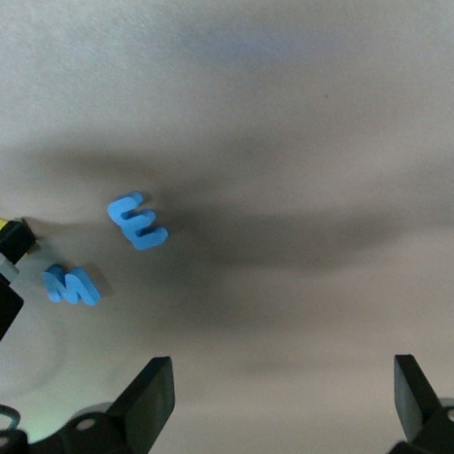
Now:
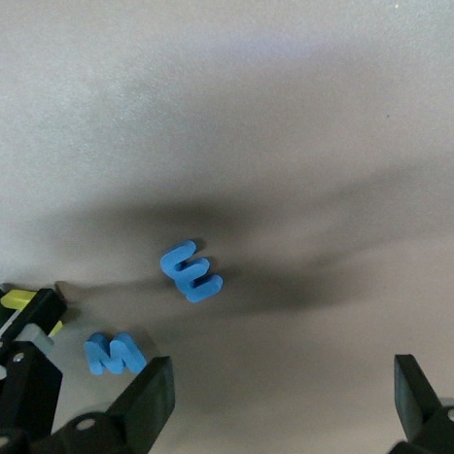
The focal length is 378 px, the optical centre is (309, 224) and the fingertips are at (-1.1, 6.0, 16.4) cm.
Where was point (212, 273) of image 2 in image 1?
[157, 225]
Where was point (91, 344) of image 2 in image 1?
[49, 275]
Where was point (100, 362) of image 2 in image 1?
[57, 291]
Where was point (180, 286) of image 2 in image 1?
[126, 233]
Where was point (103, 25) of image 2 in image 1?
out of view
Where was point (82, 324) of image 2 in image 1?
[42, 255]
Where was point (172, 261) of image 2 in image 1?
[119, 209]
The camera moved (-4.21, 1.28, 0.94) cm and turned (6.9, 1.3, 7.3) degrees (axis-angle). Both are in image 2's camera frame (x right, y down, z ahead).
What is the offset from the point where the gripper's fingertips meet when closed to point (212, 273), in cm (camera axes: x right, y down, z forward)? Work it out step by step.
In image 1: (157, 225)
Lens distortion: small
Without the rotation = (157, 225) rotated by (-6.9, -1.3, -7.3) degrees = (150, 291)
Parallax in x = 150 - 212 = -62 px
Pixels from centre = 150 - 309 = -159 px
Depth = (focal length * move right - pixels from centre * move ahead) / parallax = (378 * (-4.21) - (-159) * 0.94) / (-62) = (-1591.38 - (-149.46)) / (-62) = -1441.92 / (-62) = 23.3 cm
Right of the camera = (x - centre x) * depth / focal length = (212 - 309) * 23.3 / 378 = -6.0 cm
Down from the camera = (y - centre y) * depth / focal length = (273 - 224) * 23.3 / 378 = 3.0 cm
From the fingertips = (right, down, depth) - fingertips = (-6.0, 3.0, 23.3) - (-1.1, 6.0, 16.4) = (-4.9, -3.0, 6.9) cm
Between the fingers? no
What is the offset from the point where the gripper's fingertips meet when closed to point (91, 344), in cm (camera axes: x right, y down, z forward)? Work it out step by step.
In image 1: (49, 275)
Lens distortion: small
Without the rotation = (49, 275) rotated by (-6.9, -1.3, -7.3) degrees = (40, 359)
Parallax in x = 40 - 91 = -51 px
Pixels from centre = 40 - 309 = -269 px
Depth = (focal length * move right - pixels from centre * move ahead) / parallax = (378 * (-4.21) - (-269) * 0.94) / (-51) = (-1591.38 - (-252.86)) / (-51) = -1338.52 / (-51) = 26.2 cm
Right of the camera: about -15.2 cm
Down from the camera: about 8.5 cm
From the fingertips = (right, down, depth) - fingertips = (-15.2, 8.5, 26.2) - (-1.1, 6.0, 16.4) = (-14.1, 2.5, 9.8) cm
Between the fingers? no
